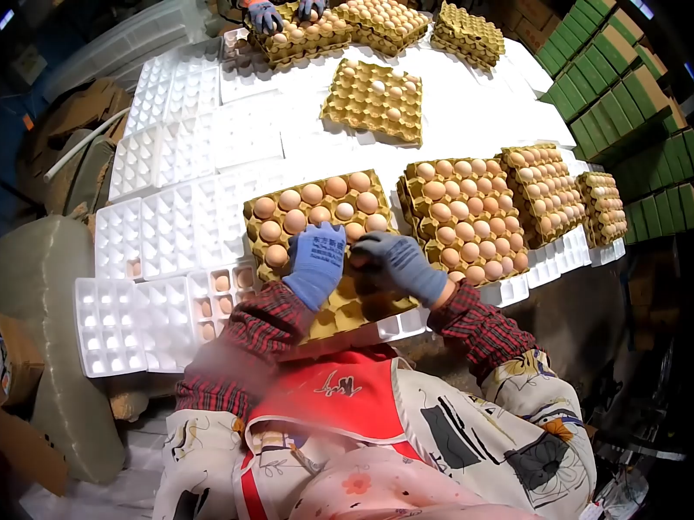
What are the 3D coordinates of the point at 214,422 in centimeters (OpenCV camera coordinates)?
(-14.6, 18.6, 23.2)

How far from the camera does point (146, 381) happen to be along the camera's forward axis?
2.042 ft

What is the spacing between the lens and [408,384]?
0.288 metres

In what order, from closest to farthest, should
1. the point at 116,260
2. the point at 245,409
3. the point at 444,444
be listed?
the point at 444,444 < the point at 245,409 < the point at 116,260

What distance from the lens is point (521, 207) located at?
2.026 ft

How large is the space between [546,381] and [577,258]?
0.804 metres

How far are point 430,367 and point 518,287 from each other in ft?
3.184

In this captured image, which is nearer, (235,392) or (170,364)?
(235,392)

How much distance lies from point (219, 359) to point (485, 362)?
0.386 metres

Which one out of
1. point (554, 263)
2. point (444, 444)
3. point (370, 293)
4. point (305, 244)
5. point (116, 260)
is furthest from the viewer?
point (554, 263)

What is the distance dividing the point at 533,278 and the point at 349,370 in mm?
658

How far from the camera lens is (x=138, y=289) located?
53.8cm

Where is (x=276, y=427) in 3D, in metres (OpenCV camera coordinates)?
(-0.071, 0.175, 0.230)

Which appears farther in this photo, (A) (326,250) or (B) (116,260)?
(B) (116,260)

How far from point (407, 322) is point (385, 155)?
1.472ft

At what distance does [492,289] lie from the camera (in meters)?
0.693

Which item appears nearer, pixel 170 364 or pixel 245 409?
pixel 245 409

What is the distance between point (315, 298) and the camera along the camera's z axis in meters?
0.362

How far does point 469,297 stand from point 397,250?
0.429 feet

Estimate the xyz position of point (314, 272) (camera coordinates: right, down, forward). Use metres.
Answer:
(-0.046, 0.017, 0.369)

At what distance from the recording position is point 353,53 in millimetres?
730

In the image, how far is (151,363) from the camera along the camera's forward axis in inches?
20.35

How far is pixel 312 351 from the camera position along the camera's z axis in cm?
58.0
